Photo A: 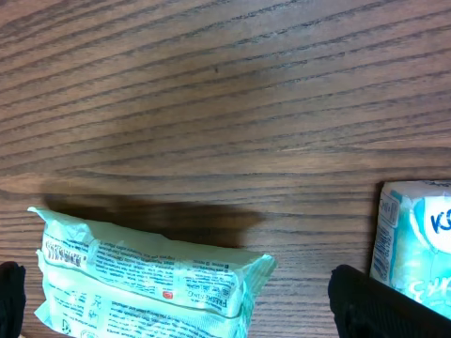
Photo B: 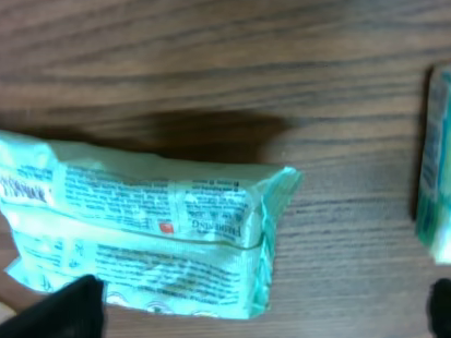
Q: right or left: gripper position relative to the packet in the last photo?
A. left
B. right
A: B.
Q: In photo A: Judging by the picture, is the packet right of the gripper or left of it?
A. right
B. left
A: B.
